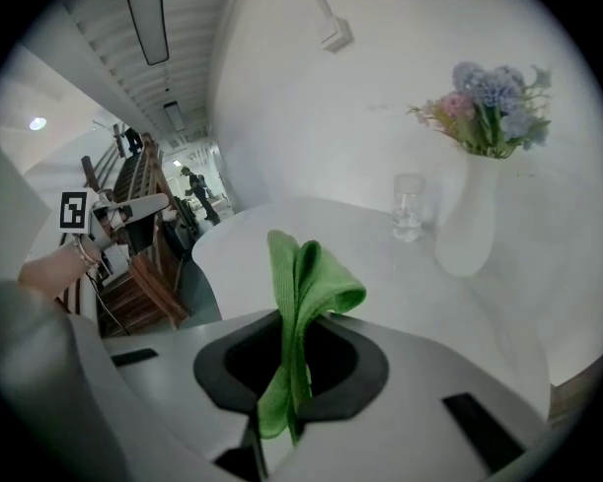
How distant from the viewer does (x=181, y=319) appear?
111.0cm

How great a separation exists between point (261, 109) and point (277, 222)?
2.571 ft

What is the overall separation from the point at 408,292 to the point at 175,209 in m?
3.389

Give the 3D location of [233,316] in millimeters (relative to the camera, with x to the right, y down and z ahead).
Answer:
(-131, 149, 258)

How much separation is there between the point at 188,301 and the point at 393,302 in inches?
73.69

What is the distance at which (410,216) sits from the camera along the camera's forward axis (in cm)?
28.6

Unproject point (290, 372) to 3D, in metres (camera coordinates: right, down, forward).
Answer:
(-0.007, 0.098, 0.091)

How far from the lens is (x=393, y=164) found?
1.173ft

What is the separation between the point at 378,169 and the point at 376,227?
0.185 m

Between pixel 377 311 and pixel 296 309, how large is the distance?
175mm

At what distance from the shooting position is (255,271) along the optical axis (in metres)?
0.360

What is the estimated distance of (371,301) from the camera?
0.224m

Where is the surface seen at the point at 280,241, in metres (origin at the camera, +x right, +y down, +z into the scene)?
(-0.016, 0.001, 0.114)

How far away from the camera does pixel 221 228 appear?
2.295 ft

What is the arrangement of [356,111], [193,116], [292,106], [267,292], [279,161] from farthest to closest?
[193,116], [279,161], [292,106], [356,111], [267,292]

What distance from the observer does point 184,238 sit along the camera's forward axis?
2.098 meters

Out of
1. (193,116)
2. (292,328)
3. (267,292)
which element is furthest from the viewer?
(193,116)

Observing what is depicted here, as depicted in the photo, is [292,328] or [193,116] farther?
[193,116]

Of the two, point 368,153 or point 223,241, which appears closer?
point 368,153

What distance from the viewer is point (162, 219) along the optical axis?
5.931 feet

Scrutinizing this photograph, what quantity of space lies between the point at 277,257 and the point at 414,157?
0.425 meters

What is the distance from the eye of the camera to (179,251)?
76.78 inches

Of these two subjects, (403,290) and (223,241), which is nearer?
(403,290)
